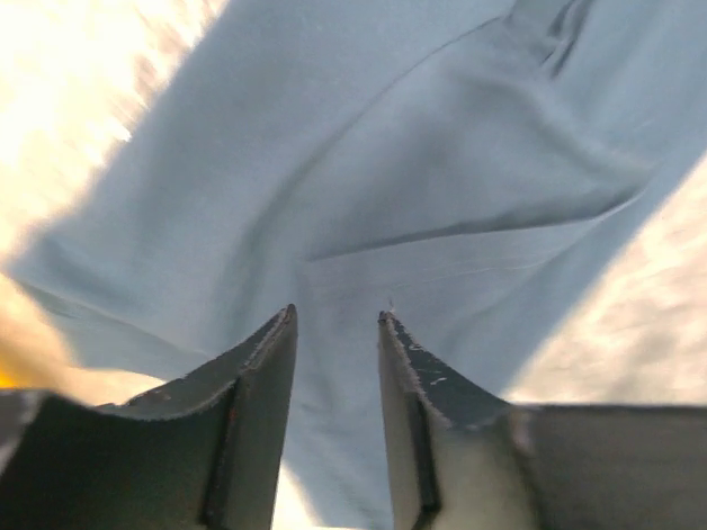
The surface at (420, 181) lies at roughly 23.6 cm from the camera.
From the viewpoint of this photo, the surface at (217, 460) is 6.7 cm away.
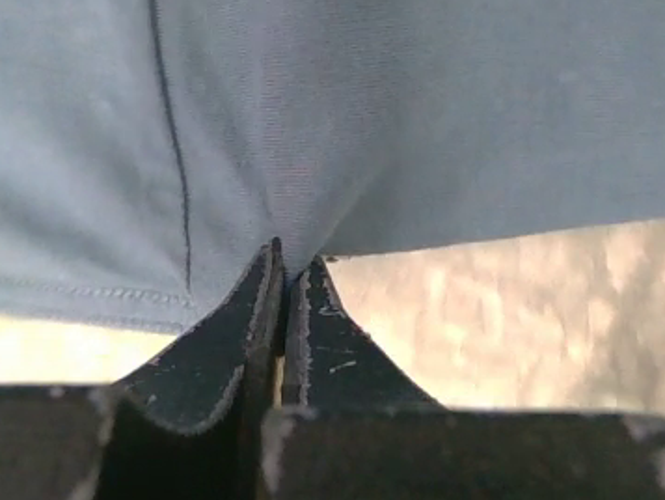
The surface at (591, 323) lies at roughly 19.3 cm from the camera.
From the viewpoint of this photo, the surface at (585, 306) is 19.0 cm away.
